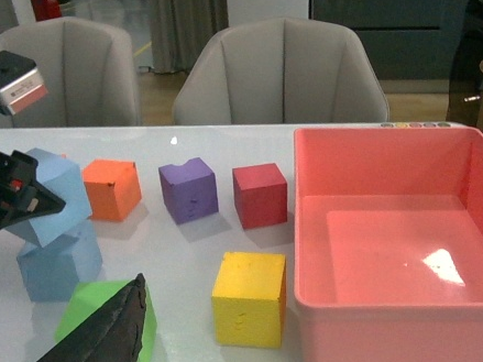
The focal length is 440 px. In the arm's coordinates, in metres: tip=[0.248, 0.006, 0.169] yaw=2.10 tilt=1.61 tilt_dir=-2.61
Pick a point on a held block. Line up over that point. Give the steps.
Held block: pixel (62, 190)
Where the gripper would land: below the picture
Gap right in the picture ≈ -0.213 m
Gap up in the picture ≈ 0.285 m
Picture right, in the arm's axes = (cos(yaw), sin(yaw)) = (cos(2.10), sin(2.10)) = (-0.505, 0.863)
Picture up, in the arm's axes = (-sin(yaw), cos(yaw)) = (-0.863, -0.505)
Move = gap right × picture right + gap up × picture up = -0.213 × (-0.505, 0.863) + 0.285 × (-0.863, -0.505) = (-0.138, -0.328) m
Target = tip + move = (0.248, 0.006) + (-0.138, -0.328) = (0.110, -0.322) m
Length of the move = √((-0.138)² + (-0.328)²) = 0.356 m
Lined up before the move (within 0.02 m)? 0.356 ≥ 0.02, so no
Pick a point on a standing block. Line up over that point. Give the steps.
Standing block: pixel (57, 262)
Where the gripper would land: below the picture
Gap right in the picture ≈ -0.231 m
Gap up in the picture ≈ 0.269 m
Picture right, in the arm's axes = (cos(yaw), sin(yaw)) = (cos(2.10), sin(2.10)) = (-0.505, 0.863)
Picture up, in the arm's axes = (-sin(yaw), cos(yaw)) = (-0.863, -0.505)
Move = gap right × picture right + gap up × picture up = -0.231 × (-0.505, 0.863) + 0.269 × (-0.863, -0.505) = (-0.115, -0.335) m
Target = tip + move = (0.248, 0.006) + (-0.115, -0.335) = (0.133, -0.329) m
Length of the move = √((-0.115)² + (-0.335)²) = 0.354 m
Lined up before the move (within 0.02 m)? 0.354 ≥ 0.02, so no
